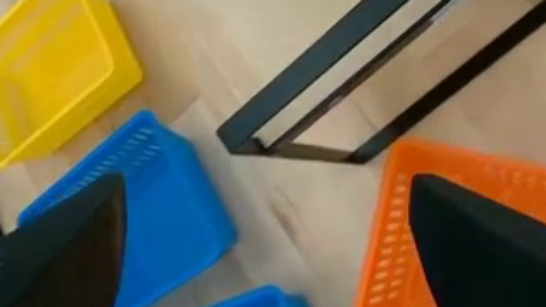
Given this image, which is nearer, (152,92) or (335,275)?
(335,275)

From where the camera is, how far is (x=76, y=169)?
16.16 inches

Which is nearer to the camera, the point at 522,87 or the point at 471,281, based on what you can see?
the point at 471,281

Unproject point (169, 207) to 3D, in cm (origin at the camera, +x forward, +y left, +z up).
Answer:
(43.4, 8.1, -4.1)

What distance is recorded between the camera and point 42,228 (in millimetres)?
77

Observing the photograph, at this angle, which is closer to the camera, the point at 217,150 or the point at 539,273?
the point at 539,273

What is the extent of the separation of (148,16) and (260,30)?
0.107 m

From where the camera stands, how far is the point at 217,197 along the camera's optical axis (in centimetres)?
41.5

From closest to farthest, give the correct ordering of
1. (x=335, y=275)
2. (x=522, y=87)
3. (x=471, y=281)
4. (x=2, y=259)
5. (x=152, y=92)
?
(x=2, y=259), (x=471, y=281), (x=522, y=87), (x=335, y=275), (x=152, y=92)

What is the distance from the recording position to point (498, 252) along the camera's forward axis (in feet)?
0.271

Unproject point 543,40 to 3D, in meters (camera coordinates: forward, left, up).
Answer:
(0.335, -0.158, 0.067)

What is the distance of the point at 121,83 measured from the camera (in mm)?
435

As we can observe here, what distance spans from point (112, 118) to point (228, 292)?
0.173 meters

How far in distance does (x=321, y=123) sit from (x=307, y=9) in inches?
3.26

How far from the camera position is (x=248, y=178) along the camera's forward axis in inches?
16.17

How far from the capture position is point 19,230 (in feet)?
0.252

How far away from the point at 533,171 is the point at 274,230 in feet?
0.589

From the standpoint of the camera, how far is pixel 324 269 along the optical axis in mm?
385

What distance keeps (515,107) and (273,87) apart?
196 mm

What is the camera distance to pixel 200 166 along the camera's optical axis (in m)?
0.420

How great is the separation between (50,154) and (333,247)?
268mm

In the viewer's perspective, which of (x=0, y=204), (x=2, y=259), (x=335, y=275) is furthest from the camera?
(x=0, y=204)

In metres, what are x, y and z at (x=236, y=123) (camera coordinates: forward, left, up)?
(0.212, 0.014, 0.012)
